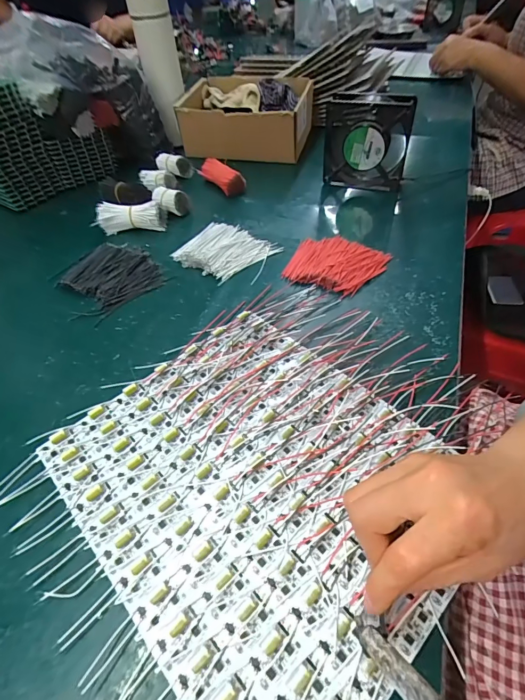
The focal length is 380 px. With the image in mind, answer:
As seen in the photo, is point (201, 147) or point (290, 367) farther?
point (201, 147)

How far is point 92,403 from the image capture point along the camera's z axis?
346 mm

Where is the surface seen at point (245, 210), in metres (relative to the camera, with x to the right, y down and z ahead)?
(-0.026, -0.210, 0.568)

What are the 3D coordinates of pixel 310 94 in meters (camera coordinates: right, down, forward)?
(0.086, -0.456, 0.674)

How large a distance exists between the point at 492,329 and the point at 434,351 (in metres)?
0.404

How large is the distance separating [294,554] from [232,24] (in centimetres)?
177.8

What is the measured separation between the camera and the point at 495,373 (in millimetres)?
716

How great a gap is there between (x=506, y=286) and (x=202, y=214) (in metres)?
0.563

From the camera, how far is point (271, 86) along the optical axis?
657 mm

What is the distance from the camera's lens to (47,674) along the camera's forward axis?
8.64 inches

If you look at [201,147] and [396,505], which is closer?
[396,505]

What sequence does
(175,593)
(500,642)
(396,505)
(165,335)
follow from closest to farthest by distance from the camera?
(396,505) < (175,593) < (500,642) < (165,335)

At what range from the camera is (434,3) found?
136.1 centimetres

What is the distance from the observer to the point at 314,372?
352 millimetres

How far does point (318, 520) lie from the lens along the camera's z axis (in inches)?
10.45

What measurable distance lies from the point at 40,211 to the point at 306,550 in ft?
2.010

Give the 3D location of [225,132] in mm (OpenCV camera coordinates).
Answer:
(-61, -357, 622)

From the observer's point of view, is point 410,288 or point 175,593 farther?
point 410,288

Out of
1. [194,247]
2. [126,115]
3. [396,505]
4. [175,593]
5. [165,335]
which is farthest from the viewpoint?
[126,115]

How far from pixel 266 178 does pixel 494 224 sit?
75.0cm

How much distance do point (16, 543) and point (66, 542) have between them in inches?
1.43

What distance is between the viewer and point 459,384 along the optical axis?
0.336 meters

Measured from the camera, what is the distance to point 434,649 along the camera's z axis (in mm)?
220
